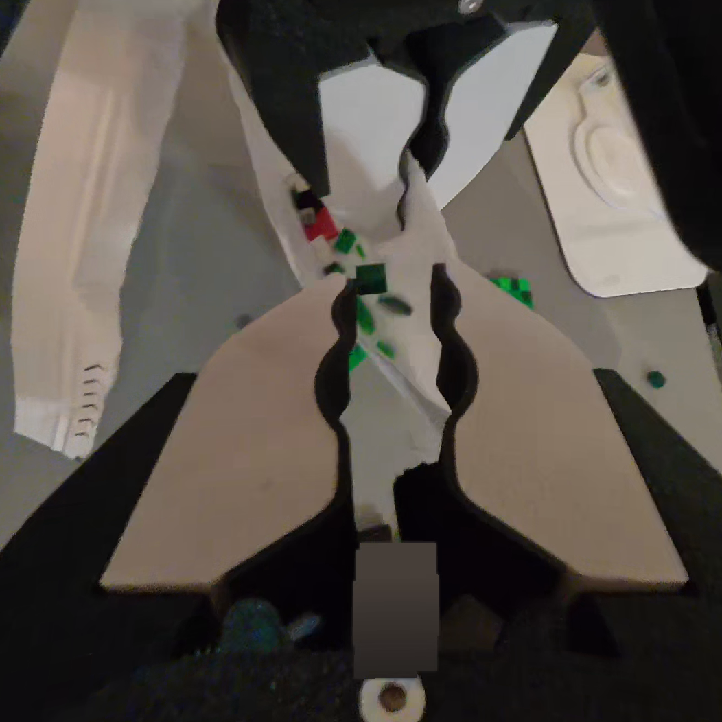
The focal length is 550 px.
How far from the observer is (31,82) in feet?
0.901

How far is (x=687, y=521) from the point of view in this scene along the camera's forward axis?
69 millimetres

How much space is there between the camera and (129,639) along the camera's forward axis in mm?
63

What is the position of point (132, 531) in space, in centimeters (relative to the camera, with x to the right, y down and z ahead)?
(-2.8, 2.0, 7.3)

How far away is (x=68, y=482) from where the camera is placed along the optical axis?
3.15 inches

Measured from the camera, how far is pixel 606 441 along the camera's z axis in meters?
0.080

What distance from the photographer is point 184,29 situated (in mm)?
161

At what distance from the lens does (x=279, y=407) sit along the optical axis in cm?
8.9

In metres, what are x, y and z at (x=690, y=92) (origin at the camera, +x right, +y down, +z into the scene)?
(0.030, -0.025, 0.046)

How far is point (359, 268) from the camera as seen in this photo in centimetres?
15.1

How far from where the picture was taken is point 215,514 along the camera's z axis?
7.4 centimetres

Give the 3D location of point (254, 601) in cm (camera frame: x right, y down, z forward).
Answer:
(-1.1, 2.6, 6.4)
